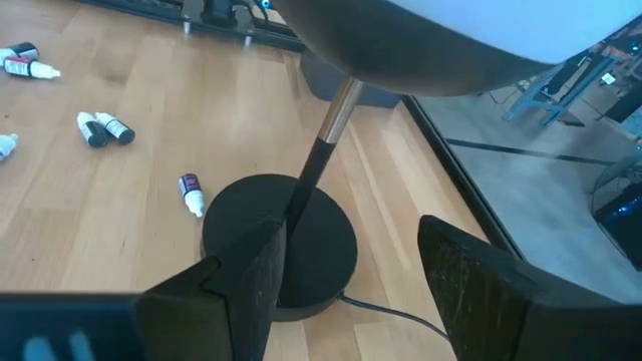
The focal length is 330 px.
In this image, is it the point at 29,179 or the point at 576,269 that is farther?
the point at 576,269

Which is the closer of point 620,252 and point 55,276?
point 55,276

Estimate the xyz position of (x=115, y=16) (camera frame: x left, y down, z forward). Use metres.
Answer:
(0.347, -0.276, 0.537)

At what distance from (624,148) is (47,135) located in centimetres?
500.2

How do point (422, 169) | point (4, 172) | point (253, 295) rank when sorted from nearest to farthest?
point (253, 295), point (4, 172), point (422, 169)

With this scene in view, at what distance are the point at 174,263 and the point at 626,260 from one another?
2.92m

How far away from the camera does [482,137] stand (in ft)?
8.93

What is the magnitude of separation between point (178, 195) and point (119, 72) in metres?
0.23

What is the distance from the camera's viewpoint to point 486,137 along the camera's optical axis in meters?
2.75

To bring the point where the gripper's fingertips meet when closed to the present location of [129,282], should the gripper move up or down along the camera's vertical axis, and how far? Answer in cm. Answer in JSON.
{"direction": "down", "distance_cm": 6.5}

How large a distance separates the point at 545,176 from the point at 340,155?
280.6 centimetres

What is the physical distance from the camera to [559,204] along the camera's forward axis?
2.38 m

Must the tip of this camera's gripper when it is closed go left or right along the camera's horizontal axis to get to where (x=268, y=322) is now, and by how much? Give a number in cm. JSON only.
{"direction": "left", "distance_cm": 2.5}

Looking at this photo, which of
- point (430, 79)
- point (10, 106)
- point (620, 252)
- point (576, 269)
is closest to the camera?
point (430, 79)

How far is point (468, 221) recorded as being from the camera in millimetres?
466

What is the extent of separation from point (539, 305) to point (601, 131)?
509.2cm

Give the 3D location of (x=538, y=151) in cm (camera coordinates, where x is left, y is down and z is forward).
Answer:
(-198.8, -25.6, 291.5)

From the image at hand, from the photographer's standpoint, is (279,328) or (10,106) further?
(10,106)

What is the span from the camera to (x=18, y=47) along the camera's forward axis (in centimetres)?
37.9

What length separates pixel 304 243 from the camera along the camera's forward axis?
0.31 meters

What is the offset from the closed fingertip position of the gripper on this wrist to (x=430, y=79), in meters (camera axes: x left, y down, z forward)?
(-0.035, -0.060, 0.023)

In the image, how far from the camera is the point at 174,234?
0.991ft

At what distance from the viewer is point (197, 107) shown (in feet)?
1.45

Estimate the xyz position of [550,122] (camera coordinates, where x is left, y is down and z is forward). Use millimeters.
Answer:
(-2571, -640, 3567)

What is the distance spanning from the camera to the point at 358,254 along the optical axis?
1.177 feet

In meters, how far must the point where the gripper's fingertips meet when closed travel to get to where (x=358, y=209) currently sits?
0.30

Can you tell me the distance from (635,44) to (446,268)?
4.37m
